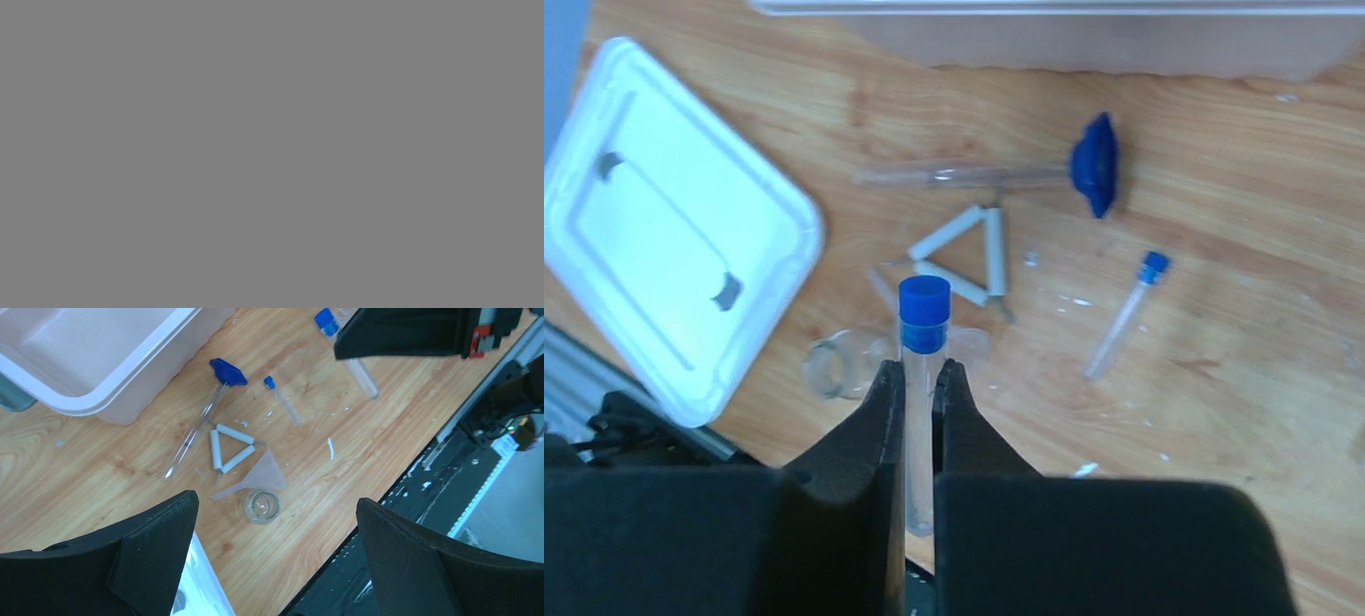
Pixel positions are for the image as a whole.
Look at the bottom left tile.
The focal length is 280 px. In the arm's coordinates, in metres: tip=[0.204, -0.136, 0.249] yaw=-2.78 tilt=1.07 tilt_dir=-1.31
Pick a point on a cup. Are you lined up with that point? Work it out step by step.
Cup: at (261, 506)
Going straight down, the gripper lands at: (243, 509)
Offset right in the image: about 0.024 m
Offset up in the image: about 0.004 m
Image right, in the arm's axes = (cos(yaw), sin(yaw)) = (cos(-2.78), sin(-2.78)) = (-0.935, -0.354)
Image up, in the arm's axes = (-sin(yaw), cos(yaw)) = (0.354, -0.935)
Move = offset right * image right + offset up * image up = 0.024 * (-0.935, -0.354) + 0.004 * (0.354, -0.935) = (-0.021, -0.012) m
Target = tip + move = (0.204, -0.136) + (-0.021, -0.012) = (0.183, -0.148) m
Length of the move = sqrt((-0.021)^2 + (-0.012)^2) = 0.024 m
Lined up (within 0.02 m)? 0.024 >= 0.02, so no
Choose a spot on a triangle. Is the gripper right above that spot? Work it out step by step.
Triangle: at (227, 446)
Going straight down, the gripper lands at: (243, 509)
Offset right in the image: about -0.025 m
Offset up in the image: about 0.086 m
Image right, in the arm's axes = (cos(yaw), sin(yaw)) = (cos(-2.78), sin(-2.78)) = (-0.935, -0.354)
Image up, in the arm's axes = (-sin(yaw), cos(yaw)) = (0.354, -0.935)
Move = offset right * image right + offset up * image up = -0.025 * (-0.935, -0.354) + 0.086 * (0.354, -0.935) = (0.054, -0.072) m
Target = tip + move = (0.204, -0.136) + (0.054, -0.072) = (0.258, -0.208) m
Length of the move = sqrt(0.054^2 + (-0.072)^2) = 0.090 m
Lined up (within 0.02 m)? 0.090 >= 0.02, so no
